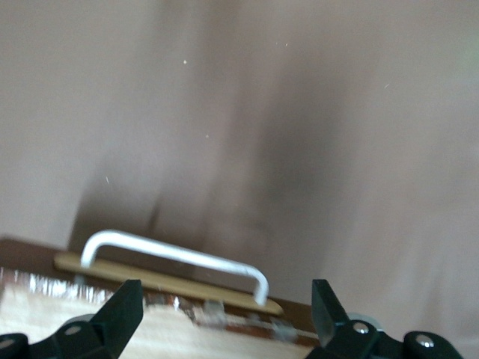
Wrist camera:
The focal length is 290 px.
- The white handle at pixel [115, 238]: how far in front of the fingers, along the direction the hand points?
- 15.0cm
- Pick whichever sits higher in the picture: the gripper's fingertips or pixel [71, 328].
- the gripper's fingertips
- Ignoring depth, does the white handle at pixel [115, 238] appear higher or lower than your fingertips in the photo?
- higher
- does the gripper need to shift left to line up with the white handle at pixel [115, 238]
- yes
